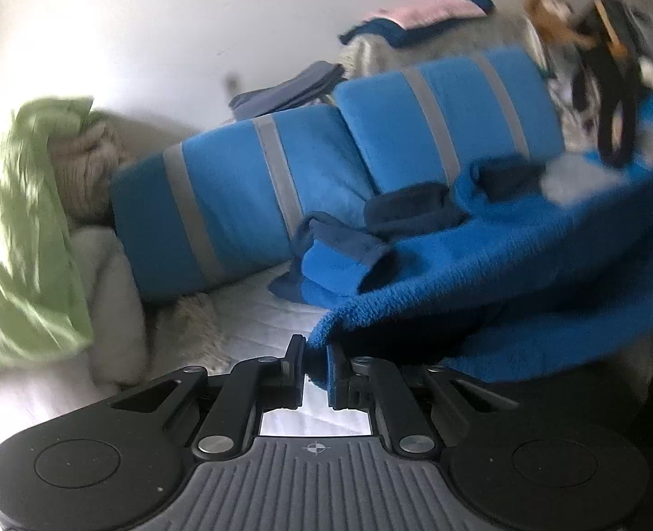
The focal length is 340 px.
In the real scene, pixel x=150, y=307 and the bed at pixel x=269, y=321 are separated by 285 mm, point to point.
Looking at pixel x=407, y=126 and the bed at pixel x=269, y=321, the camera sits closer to the bed at pixel x=269, y=321.
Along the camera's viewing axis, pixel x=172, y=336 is 580 mm out.
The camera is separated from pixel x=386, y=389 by 82 mm.
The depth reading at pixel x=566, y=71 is 633 mm.
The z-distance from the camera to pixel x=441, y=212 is 583 mm.
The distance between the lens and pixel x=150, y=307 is 639 mm.
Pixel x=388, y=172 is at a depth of 681 mm.
